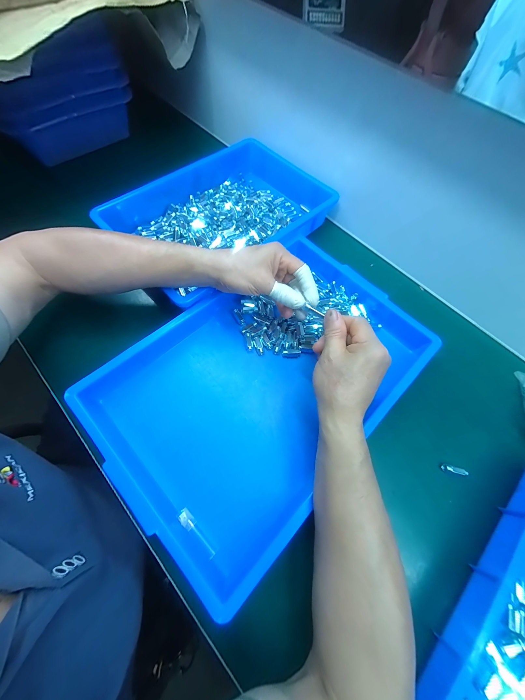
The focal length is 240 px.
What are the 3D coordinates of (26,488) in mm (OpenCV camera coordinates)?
(-228, 135, 233)

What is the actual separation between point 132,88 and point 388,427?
0.819 metres

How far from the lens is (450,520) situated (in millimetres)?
300

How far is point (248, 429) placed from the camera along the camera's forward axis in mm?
321

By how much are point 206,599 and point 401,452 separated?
0.279m

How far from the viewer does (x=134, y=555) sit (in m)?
0.312

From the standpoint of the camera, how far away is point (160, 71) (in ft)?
1.593

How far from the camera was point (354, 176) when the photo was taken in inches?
19.07

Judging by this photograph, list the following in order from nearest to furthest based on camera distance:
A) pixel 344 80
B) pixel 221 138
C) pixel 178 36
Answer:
1. pixel 344 80
2. pixel 178 36
3. pixel 221 138

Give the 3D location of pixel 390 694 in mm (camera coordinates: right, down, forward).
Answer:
(93, 250, 174)

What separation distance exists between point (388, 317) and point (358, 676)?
380mm

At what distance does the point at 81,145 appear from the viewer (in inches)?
20.23

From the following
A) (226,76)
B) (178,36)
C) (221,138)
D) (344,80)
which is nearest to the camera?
(344,80)

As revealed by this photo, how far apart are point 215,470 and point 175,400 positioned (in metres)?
0.105

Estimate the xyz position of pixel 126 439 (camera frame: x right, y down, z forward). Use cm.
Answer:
(-17.1, 11.2, 30.1)

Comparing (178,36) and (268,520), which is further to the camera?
(178,36)

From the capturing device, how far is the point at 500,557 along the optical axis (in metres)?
0.263

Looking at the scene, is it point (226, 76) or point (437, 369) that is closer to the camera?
point (437, 369)

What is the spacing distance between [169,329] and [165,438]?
0.474ft

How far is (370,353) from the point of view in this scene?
0.242 meters

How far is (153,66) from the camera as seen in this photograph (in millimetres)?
474

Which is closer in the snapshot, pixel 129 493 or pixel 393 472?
pixel 129 493

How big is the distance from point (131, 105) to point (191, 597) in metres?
0.888
